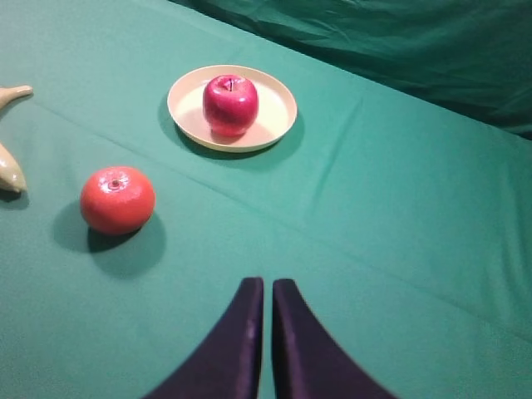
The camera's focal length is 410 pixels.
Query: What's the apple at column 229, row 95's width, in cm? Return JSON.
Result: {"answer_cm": 7.1}
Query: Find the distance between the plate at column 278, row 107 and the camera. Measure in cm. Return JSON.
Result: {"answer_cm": 61.6}
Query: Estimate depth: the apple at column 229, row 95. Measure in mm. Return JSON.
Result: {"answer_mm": 517}
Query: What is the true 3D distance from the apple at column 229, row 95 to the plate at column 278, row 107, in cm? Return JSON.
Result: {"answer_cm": 11.9}
